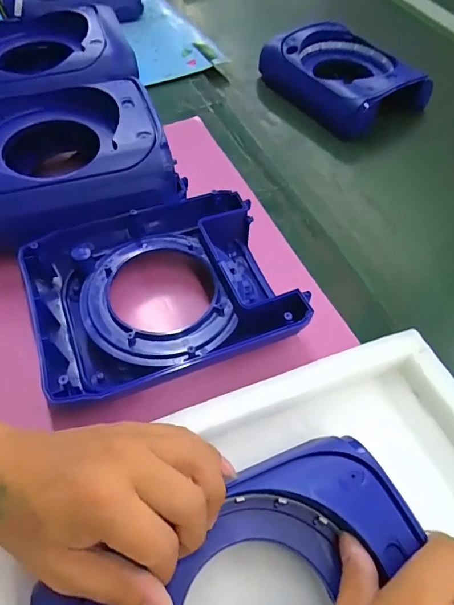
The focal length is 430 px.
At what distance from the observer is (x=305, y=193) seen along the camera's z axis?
558mm

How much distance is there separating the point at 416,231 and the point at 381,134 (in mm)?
183

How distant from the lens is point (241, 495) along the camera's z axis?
0.278 metres

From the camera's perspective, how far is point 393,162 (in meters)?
0.674

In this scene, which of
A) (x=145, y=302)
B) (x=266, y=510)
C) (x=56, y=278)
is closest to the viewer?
(x=266, y=510)

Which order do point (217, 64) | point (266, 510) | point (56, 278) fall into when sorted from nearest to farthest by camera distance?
point (266, 510)
point (56, 278)
point (217, 64)

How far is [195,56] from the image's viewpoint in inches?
28.41

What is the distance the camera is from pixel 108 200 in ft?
1.325

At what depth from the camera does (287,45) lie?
67.6 centimetres

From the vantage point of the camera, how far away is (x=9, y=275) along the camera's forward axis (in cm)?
42.4

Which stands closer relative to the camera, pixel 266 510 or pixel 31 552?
pixel 31 552

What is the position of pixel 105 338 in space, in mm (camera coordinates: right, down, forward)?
(-102, 30, 362)

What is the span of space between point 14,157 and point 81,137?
0.076 metres

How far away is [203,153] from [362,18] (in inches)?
38.01

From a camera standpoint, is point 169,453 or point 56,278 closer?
point 169,453

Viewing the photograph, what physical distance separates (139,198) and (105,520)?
0.292m

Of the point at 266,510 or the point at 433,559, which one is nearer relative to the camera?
the point at 433,559

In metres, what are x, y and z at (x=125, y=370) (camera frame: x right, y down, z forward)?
(-0.084, 0.056, 0.355)

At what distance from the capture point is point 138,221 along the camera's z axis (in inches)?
16.93

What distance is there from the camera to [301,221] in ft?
1.698

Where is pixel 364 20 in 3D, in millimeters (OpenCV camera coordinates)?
(402, -829, 1262)

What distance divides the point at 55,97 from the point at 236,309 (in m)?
0.313

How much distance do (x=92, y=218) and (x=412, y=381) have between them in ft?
1.053
